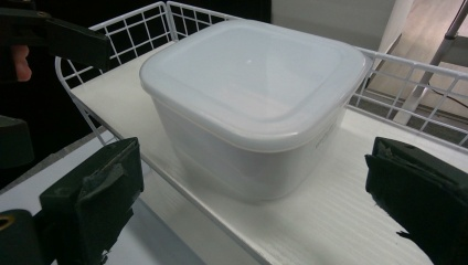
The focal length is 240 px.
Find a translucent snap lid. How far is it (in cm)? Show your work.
Pixel: (254, 77)
Edge pixels: (147, 59), (339, 107)
Apparent size = √((339 - 147)² + (107 - 59)²) = 198 px
Physical size ≈ 12.6 cm
Depth = focal length · physical size / apparent size = 240 · 12.6 / 198 = 15.3 cm
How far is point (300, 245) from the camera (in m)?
0.134
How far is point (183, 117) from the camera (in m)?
0.134
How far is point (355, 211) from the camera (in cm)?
14.6
